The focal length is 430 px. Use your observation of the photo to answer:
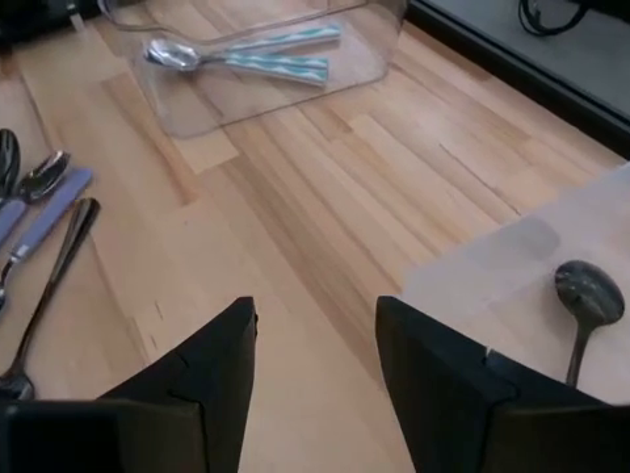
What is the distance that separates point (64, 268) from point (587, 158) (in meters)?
0.417

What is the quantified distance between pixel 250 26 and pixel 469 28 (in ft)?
0.767

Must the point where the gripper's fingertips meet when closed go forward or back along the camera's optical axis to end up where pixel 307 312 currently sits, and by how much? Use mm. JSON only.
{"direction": "forward", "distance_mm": 169}

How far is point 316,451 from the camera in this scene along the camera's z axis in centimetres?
23.0

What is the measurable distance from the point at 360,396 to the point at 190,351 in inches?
7.76

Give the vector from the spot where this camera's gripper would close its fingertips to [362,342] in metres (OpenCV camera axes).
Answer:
(0.028, 0.047, 0.158)

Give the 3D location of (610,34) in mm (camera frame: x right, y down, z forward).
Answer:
(1280, -875, 1939)

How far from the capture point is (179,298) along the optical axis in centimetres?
28.1

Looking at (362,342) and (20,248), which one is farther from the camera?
(20,248)

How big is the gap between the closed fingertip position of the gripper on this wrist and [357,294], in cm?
17.9

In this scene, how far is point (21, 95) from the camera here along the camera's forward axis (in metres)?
0.409

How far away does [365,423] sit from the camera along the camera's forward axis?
240 millimetres

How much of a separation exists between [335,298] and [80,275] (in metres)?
0.181

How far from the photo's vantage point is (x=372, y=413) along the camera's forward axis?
24.3 cm

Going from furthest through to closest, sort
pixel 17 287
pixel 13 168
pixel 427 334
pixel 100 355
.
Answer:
pixel 13 168, pixel 17 287, pixel 100 355, pixel 427 334

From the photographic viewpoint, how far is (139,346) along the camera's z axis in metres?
0.261

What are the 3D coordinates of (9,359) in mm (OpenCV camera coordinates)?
(-194, 78, 253)

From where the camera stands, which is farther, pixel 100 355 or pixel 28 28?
pixel 28 28

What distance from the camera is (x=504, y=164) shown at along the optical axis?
0.357 m

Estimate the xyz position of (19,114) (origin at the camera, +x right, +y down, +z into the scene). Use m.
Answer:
(-0.289, -0.119, 0.391)

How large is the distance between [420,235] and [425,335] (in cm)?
23.8

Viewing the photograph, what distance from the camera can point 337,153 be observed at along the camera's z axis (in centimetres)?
36.3

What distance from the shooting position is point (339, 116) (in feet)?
1.278

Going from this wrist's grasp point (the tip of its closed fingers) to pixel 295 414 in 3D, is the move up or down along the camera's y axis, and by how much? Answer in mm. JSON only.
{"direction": "down", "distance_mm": 83}

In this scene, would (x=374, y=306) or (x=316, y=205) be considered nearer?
(x=374, y=306)

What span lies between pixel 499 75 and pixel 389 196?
0.192m

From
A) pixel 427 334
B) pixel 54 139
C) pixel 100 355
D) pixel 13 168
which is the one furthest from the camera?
pixel 54 139
